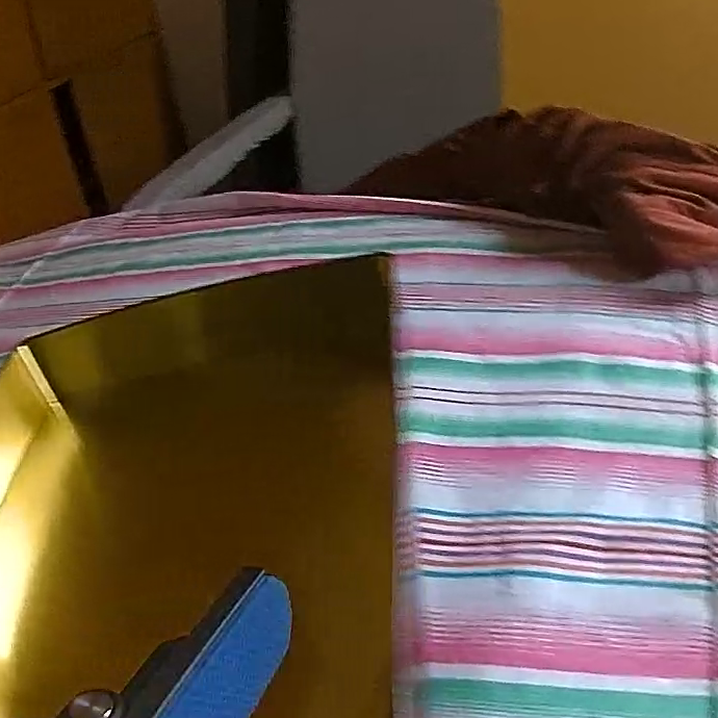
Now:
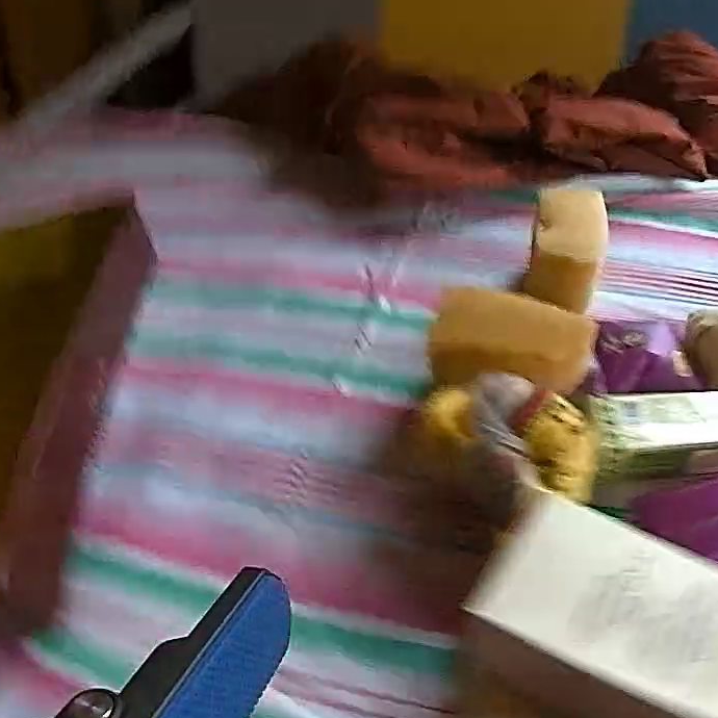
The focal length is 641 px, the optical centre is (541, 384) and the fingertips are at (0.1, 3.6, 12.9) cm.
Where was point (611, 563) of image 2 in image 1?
out of view
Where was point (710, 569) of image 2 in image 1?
out of view
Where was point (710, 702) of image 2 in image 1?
out of view
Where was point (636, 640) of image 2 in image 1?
out of view
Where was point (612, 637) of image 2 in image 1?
out of view
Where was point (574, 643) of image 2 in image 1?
out of view
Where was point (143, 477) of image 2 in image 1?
[506, 582]
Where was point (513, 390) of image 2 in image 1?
out of view
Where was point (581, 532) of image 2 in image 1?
out of view
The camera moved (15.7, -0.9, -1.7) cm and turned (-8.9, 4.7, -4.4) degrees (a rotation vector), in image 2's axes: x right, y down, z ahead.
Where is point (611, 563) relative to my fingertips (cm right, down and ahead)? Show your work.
Same point in image 1: out of view, so can't triangulate
Depth by eye ≈ 18.8 cm
Right of the camera ≈ 2.1 cm
Down from the camera ≈ 5.4 cm
Offset = (right, down, depth) - fingertips = (2.1, 5.4, 18.8) - (0.1, 3.6, 12.9) = (2.0, 1.8, 5.9) cm
If I closed now, would that point be between the fingertips? no
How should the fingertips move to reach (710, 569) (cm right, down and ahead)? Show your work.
Same point in image 1: out of view, so can't triangulate
Depth by eye ≈ 18.9 cm
Right of the camera ≈ 5.3 cm
Down from the camera ≈ 5.8 cm
Offset = (right, down, depth) - fingertips = (5.3, 5.8, 18.9) - (0.1, 3.6, 12.9) = (5.2, 2.2, 6.0) cm
If I closed now, would that point be between the fingertips? no
